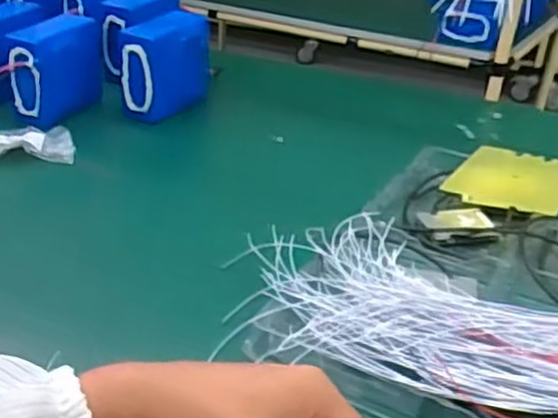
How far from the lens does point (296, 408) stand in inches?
12.34

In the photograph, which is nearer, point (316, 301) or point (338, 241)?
point (316, 301)

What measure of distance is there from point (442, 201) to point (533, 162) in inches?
4.51

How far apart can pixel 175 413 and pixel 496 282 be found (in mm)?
538

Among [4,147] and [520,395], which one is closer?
[520,395]

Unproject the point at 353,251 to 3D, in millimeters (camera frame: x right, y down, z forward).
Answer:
(75, 45, 765)

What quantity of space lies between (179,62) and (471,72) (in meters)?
0.88

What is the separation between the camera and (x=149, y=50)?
1049mm

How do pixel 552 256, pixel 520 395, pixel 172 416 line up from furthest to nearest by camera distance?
pixel 552 256 > pixel 520 395 > pixel 172 416

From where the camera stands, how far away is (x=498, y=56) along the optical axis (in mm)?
1712

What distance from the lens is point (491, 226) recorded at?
86.5 cm

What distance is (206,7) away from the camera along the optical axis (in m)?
2.03

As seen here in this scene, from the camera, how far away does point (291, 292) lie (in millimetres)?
697

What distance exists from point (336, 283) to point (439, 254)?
0.15m

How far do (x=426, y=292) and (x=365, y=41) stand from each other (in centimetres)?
128.1

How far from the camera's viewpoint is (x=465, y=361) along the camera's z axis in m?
0.62

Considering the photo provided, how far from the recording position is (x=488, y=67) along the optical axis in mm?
1738

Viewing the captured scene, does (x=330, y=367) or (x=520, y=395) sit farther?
(x=330, y=367)

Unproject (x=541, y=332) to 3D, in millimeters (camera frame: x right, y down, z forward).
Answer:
(217, 106, 641)

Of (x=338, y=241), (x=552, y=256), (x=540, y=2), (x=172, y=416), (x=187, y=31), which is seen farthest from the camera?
(x=540, y=2)

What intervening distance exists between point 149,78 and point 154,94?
0.03m

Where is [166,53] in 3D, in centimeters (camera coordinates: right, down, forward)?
(-17.0, -23.2, 106.6)

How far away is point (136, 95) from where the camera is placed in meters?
1.10
